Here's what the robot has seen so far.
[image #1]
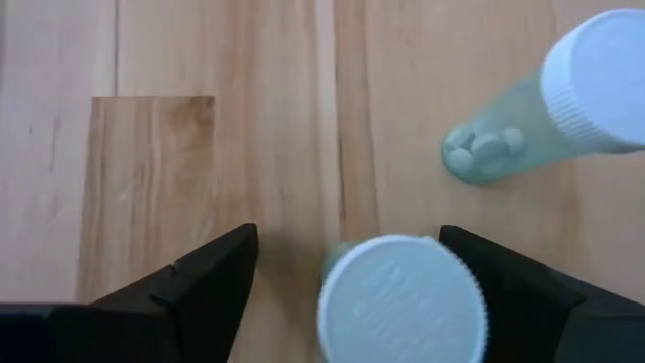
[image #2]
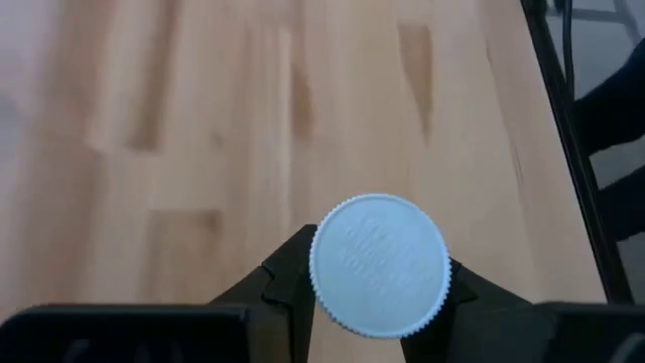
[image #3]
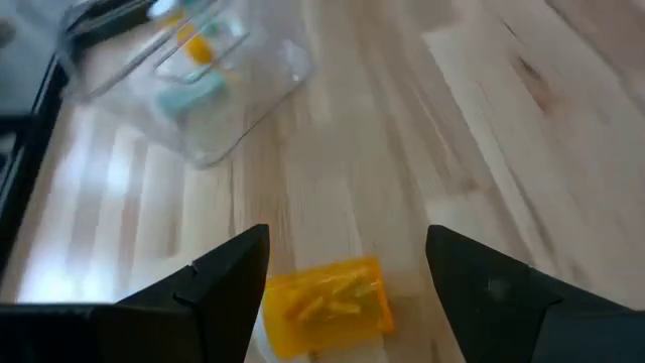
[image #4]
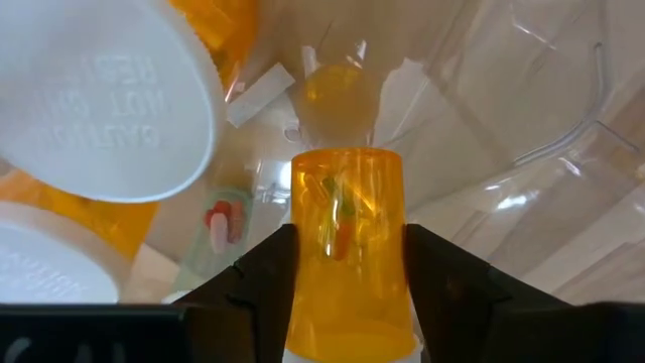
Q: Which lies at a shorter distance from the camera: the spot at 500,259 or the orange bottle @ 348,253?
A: the orange bottle @ 348,253
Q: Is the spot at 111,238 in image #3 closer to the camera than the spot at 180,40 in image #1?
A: no
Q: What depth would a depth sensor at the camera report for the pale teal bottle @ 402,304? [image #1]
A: 0.056m
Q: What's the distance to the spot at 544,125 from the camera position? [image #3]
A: 0.199m
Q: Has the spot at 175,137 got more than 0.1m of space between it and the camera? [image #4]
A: no
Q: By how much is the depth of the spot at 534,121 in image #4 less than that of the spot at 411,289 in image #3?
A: 0.045m
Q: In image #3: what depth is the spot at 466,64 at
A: 0.237m
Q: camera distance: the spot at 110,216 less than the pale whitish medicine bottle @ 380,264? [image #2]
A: no
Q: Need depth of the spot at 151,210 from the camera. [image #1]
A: 0.113m
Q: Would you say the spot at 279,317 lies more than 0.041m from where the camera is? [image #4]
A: yes
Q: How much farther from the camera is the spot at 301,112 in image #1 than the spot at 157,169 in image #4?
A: 0.056m
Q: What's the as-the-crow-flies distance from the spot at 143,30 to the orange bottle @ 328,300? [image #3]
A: 0.414m
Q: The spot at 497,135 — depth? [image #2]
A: 0.271m
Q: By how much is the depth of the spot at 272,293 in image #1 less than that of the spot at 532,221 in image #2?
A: 0.138m
